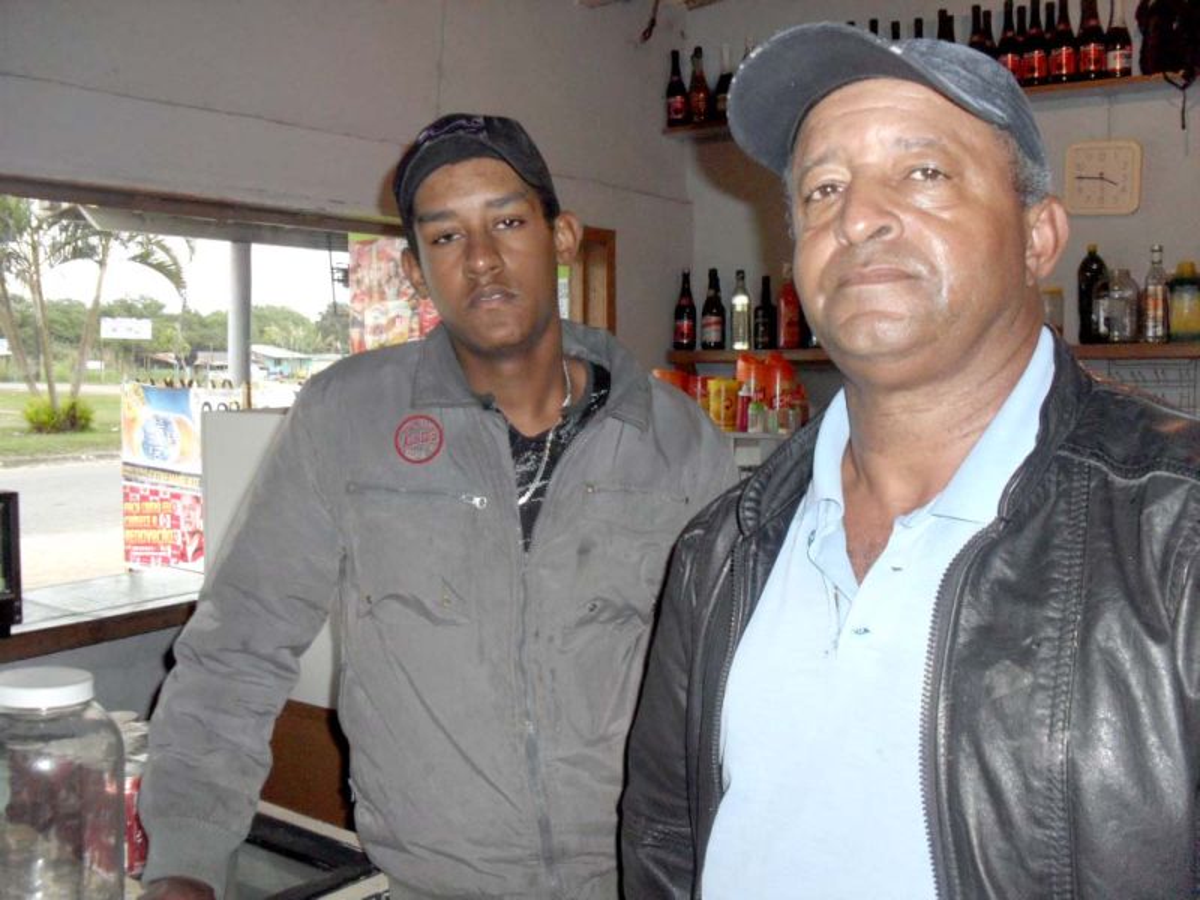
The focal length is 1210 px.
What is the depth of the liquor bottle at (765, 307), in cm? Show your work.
Endpoints: (765, 274), (765, 350)
Actual size ≈ 28.4 cm
Size in the image = 350 - 274 = 76 px
Depth = focal length × actual size / size in the image = 1210 × 28.4 / 76 = 452.2 cm
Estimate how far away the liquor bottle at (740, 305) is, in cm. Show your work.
Endpoints: (740, 268), (740, 351)
Actual size ≈ 29.8 cm
Size in the image = 351 - 268 = 83 px
Depth = focal length × actual size / size in the image = 1210 × 29.8 / 83 = 434.4 cm
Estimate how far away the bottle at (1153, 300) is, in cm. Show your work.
Endpoints: (1155, 244), (1154, 343)
Actual size ≈ 29.6 cm
Size in the image = √((1155 - 1154)² + (343 - 244)²) = 99 px
Depth = focal length × actual size / size in the image = 1210 × 29.6 / 99 = 361.8 cm
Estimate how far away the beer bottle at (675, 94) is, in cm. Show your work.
Endpoints: (677, 49), (677, 127)
Actual size ≈ 30.6 cm
Size in the image = 127 - 49 = 78 px
Depth = focal length × actual size / size in the image = 1210 × 30.6 / 78 = 474.7 cm
